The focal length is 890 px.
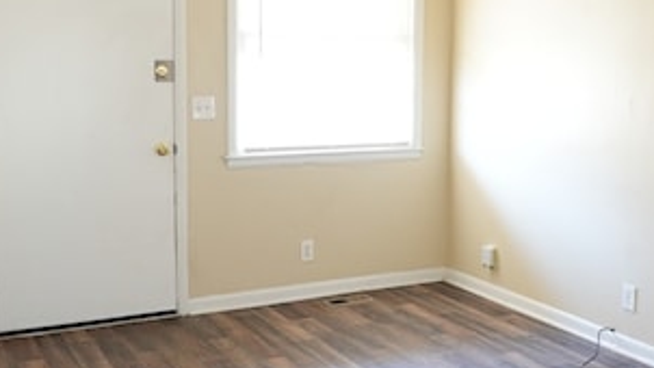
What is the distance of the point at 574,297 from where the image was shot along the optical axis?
4.69 metres

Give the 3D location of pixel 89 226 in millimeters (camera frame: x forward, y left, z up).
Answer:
(4831, 1210, -216)

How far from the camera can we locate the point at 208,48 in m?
4.96

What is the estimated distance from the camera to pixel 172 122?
4925 millimetres

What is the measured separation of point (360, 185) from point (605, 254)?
1619 mm

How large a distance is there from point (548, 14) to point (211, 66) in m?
1.86

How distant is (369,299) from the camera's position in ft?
17.7

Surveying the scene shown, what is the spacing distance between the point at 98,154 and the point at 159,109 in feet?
1.27

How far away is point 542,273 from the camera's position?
4929mm

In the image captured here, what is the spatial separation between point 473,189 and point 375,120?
74 cm

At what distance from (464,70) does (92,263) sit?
2433 millimetres

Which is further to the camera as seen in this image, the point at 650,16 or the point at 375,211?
the point at 375,211

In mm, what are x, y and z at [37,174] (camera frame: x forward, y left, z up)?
(4696, 1428, 52)

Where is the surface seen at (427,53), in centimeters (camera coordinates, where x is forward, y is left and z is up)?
(554, -63, 82)

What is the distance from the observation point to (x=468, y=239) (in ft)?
18.3

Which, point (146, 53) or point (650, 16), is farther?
point (146, 53)

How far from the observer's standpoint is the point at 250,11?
5.05m

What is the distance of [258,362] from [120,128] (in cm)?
144

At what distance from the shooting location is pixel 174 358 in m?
4.44

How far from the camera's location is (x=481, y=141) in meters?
5.39
